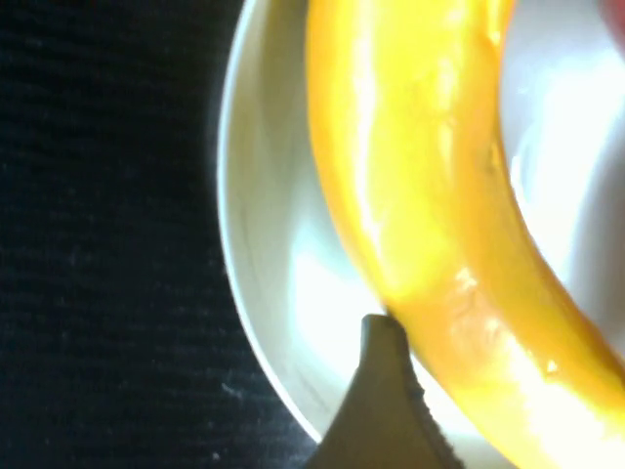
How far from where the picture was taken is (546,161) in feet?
0.448

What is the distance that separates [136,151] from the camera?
12.3 cm

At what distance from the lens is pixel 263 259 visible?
0.433ft

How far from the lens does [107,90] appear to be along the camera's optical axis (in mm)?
118

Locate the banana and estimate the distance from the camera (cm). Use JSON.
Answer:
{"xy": [420, 195], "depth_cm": 10.1}

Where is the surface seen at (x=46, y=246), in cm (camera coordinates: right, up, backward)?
(-5.6, -0.1, -12.6)

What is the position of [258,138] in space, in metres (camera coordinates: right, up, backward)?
(-0.011, 0.022, -0.123)

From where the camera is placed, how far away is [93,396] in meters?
0.139

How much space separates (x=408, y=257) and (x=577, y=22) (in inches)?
2.63

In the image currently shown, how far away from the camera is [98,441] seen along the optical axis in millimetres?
143

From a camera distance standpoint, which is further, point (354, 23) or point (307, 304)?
point (307, 304)

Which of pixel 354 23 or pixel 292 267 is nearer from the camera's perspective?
pixel 354 23

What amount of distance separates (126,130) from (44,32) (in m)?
0.023

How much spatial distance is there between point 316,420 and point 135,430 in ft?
0.145

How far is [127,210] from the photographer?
4.96 inches

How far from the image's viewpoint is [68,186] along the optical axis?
123 millimetres
